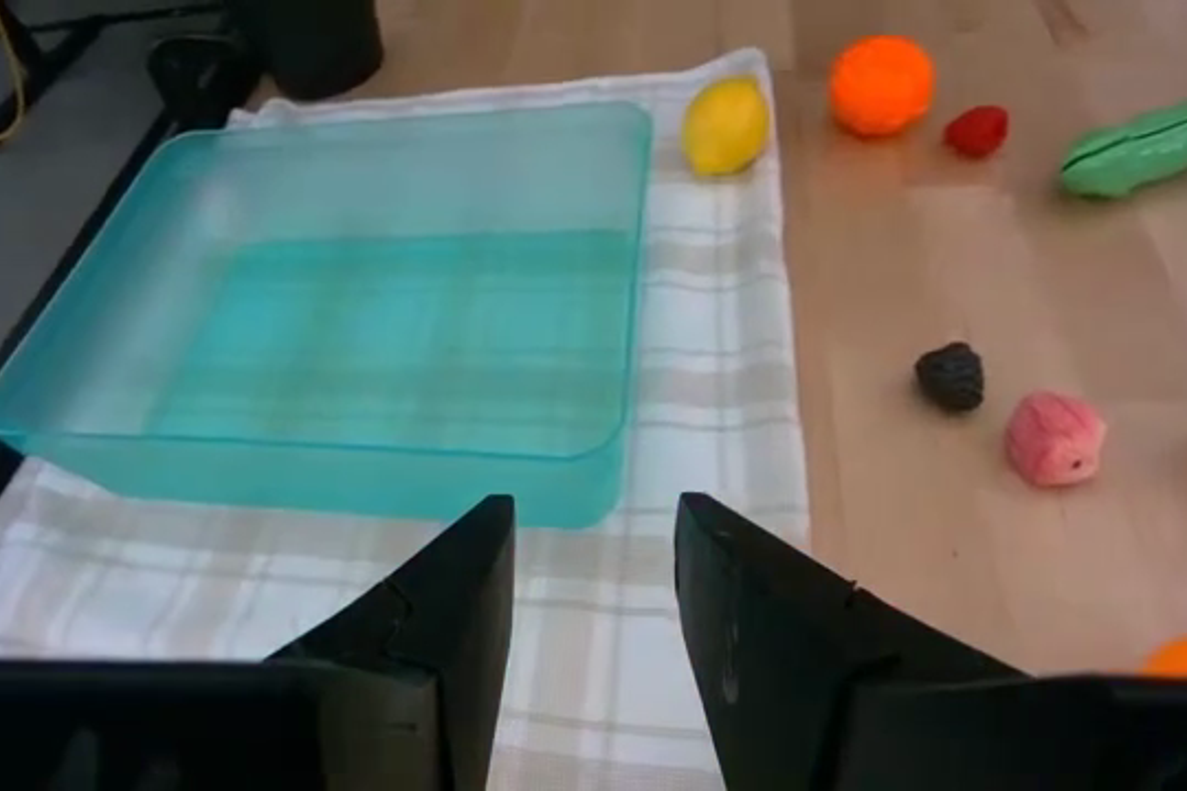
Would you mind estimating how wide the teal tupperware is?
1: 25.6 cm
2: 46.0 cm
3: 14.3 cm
1

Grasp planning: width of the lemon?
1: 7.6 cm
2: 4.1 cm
2

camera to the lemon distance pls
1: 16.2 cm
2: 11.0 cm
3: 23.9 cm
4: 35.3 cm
4

